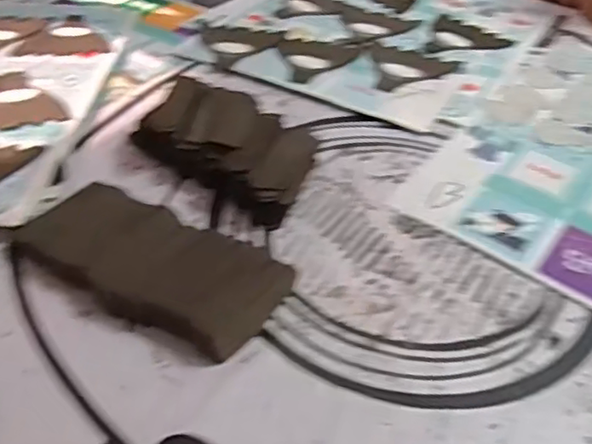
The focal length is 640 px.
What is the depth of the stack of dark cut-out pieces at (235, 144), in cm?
68.9
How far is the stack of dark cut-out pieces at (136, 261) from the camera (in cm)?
56.5
